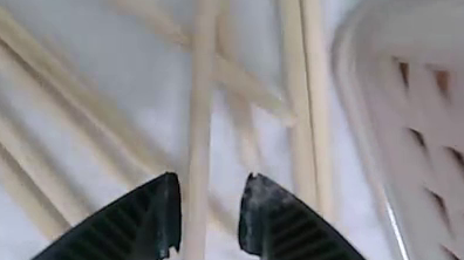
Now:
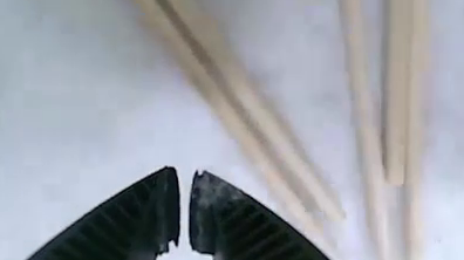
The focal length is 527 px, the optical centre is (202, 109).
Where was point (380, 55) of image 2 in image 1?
hidden
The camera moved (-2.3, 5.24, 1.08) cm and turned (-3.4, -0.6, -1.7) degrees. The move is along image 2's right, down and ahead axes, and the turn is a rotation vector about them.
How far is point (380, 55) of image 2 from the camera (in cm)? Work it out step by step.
Same point in image 1: hidden, so can't triangulate
Depth ≈ 15.6 cm
